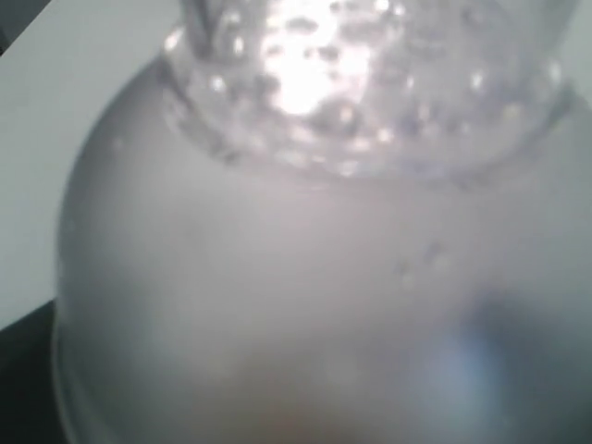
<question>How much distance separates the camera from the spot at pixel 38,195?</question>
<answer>approximately 328 mm</answer>
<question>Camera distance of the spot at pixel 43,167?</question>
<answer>approximately 352 mm</answer>
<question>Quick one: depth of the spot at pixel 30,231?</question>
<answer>approximately 301 mm</answer>
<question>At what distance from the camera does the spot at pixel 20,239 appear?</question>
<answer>approximately 295 mm</answer>
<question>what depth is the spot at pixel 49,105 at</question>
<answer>approximately 421 mm</answer>
